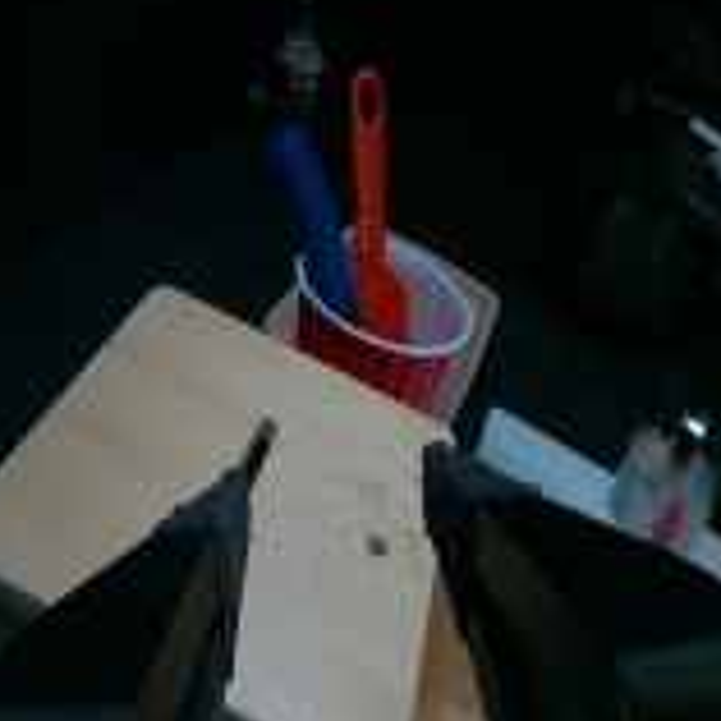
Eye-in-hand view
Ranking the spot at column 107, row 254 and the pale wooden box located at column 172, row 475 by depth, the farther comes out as the spot at column 107, row 254.
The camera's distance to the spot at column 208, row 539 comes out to 10.7 cm.
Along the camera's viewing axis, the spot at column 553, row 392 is 60.6 cm out.
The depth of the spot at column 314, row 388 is 32.1 cm.
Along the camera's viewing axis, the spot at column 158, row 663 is 7.9 cm out.
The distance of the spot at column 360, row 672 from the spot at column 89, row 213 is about 45.3 cm.
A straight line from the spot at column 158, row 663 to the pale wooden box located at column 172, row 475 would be 19.1 cm long.
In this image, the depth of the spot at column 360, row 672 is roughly 23.5 cm.
